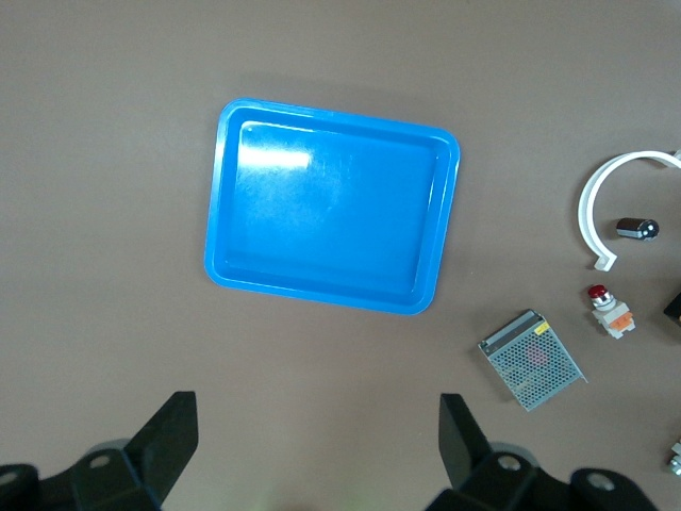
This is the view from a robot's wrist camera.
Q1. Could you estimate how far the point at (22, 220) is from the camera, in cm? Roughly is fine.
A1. That's 61cm.

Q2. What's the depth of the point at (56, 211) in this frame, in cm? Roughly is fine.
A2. The depth is 61cm.

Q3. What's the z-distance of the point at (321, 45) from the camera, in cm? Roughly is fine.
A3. 57cm or so.

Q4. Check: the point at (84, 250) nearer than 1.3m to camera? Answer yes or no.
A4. Yes.

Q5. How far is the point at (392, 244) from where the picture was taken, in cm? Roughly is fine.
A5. Somewhere near 61cm.

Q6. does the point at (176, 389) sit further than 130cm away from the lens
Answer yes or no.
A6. No.

